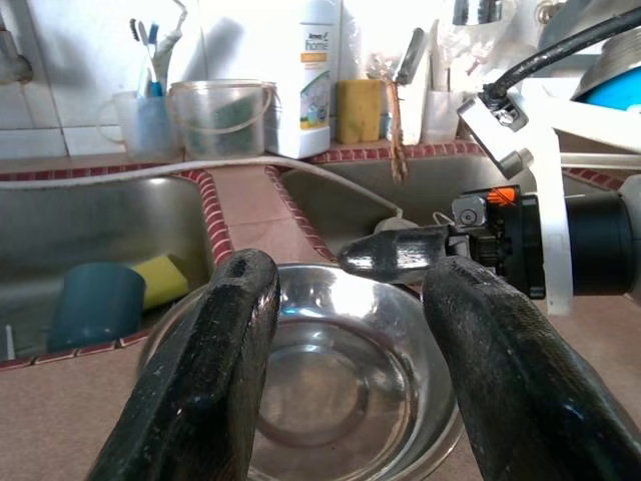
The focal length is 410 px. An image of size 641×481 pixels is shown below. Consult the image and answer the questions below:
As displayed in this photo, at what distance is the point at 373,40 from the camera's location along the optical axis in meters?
0.594

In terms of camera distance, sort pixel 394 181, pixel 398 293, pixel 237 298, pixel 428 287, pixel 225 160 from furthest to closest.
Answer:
pixel 394 181
pixel 225 160
pixel 398 293
pixel 428 287
pixel 237 298

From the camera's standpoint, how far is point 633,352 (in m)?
0.225

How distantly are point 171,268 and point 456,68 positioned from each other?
485 mm

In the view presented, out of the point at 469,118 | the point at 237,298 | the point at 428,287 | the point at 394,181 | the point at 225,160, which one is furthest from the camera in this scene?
the point at 394,181

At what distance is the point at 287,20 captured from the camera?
46.7 centimetres

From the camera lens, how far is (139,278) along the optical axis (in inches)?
17.00

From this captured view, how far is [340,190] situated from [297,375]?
0.399 metres

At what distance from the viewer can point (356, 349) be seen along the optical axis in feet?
0.737

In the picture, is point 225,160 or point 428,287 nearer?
point 428,287

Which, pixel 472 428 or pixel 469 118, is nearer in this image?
pixel 472 428

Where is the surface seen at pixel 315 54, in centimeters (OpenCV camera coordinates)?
(-0.9, -23.2, 49.6)

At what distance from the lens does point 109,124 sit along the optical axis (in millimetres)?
539

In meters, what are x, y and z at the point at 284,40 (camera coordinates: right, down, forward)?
(-0.046, -0.241, 0.478)

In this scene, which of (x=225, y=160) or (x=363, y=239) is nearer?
(x=363, y=239)

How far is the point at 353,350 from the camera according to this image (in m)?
0.224

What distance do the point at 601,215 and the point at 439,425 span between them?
11.1 centimetres

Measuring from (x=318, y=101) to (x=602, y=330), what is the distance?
1.350 ft

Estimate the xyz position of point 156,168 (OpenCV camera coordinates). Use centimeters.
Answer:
(-20.3, -8.9, 48.8)

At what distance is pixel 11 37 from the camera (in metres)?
0.451

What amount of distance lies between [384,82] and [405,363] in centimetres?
49.0

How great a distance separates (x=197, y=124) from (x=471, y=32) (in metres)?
0.347

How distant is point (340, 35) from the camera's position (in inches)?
22.96
